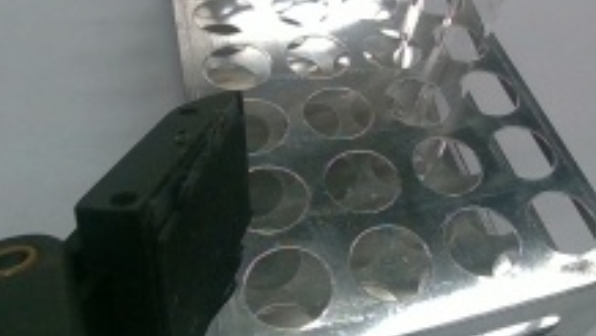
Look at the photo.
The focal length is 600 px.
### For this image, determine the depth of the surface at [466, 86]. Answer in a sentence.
Along the camera's viewing axis, the surface at [466, 86] is 17.3 centimeters out.

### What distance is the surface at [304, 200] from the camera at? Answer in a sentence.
Relative to the camera, the surface at [304, 200] sits at a depth of 14.6 centimeters.

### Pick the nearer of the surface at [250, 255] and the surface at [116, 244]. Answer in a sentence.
In the comparison between the surface at [250, 255] and the surface at [116, 244], the closer to the camera is the surface at [116, 244].

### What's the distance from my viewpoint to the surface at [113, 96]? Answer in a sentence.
Relative to the camera, the surface at [113, 96] sits at a depth of 26.6 centimeters.

